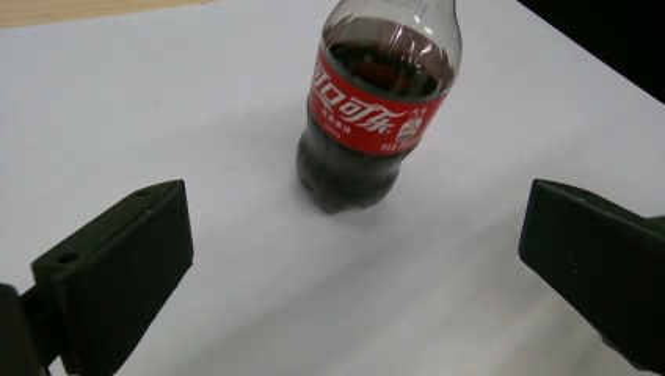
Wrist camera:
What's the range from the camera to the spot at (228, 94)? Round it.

~25 cm.

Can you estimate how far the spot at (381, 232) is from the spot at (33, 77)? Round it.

~25 cm.

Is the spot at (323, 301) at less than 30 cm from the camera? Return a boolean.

True

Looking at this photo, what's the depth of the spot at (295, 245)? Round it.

~20 cm.

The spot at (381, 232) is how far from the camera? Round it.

~21 cm.

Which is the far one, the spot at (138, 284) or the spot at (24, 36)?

The spot at (24, 36).

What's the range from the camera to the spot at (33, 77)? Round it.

~23 cm.

